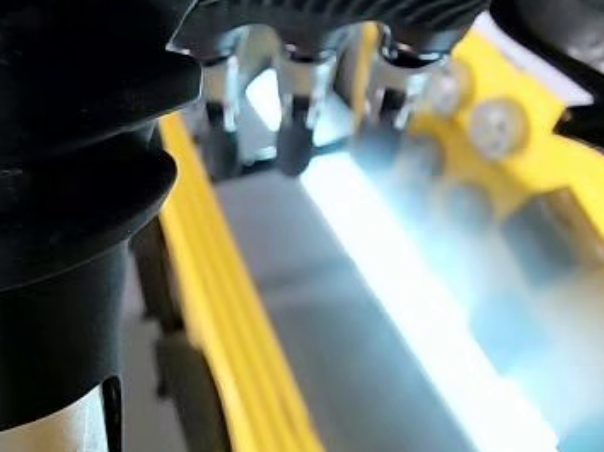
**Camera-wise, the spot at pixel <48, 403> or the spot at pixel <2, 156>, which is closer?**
The spot at pixel <2, 156>

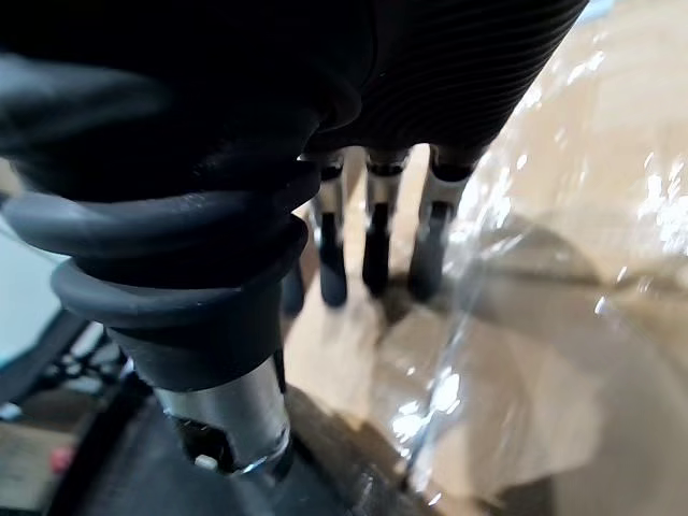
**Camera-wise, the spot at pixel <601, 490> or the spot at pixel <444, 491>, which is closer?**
The spot at pixel <601, 490>

